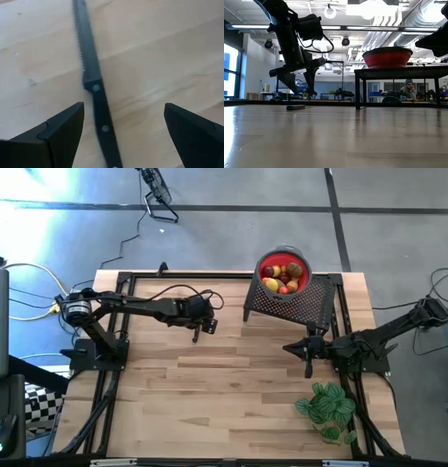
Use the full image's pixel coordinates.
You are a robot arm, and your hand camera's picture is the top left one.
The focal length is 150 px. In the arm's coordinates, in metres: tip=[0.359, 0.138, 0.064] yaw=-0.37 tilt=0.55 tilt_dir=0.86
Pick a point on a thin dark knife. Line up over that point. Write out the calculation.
Thin dark knife: at (99, 104)
Going straight down, the gripper lands at: (111, 111)
Gap right in the image ≈ -0.012 m
Gap up in the image ≈ 0.007 m
Image right, in the arm's axes = (cos(yaw), sin(yaw)) = (cos(-0.37), sin(-0.37)) = (0.932, -0.362)
Image up, in the arm's axes = (-sin(yaw), cos(yaw)) = (0.362, 0.932)
Move = gap right × image right + gap up × image up = -0.012 × (0.932, -0.362) + 0.007 × (0.362, 0.932) = (-0.009, 0.011) m
New position = tip + move = (0.359, 0.138) + (-0.009, 0.011) = (0.350, 0.149) m
Length of the move = √((-0.009)² + 0.011²) = 0.014 m
Lined up before moving (within 0.02 m)? 0.014 < 0.02, so yes
